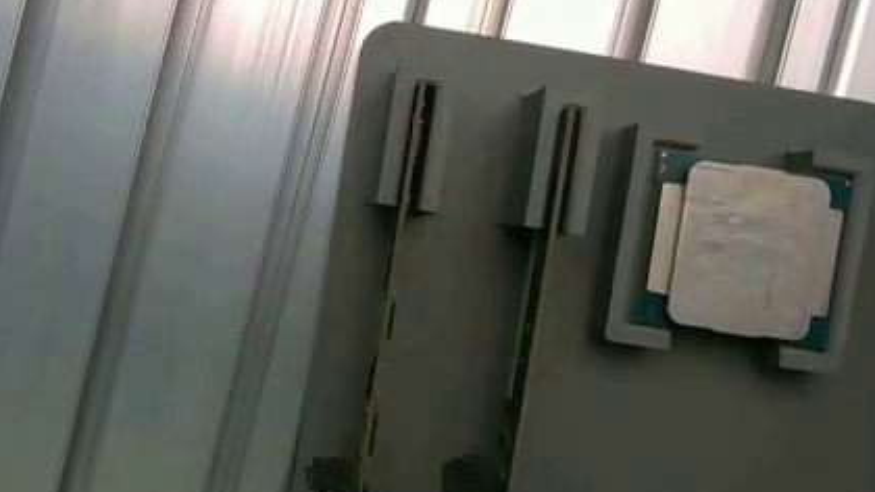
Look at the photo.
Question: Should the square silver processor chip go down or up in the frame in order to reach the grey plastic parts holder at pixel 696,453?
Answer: Down

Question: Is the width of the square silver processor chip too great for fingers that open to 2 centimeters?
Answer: Yes

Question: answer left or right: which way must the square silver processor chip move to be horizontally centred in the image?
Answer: Left

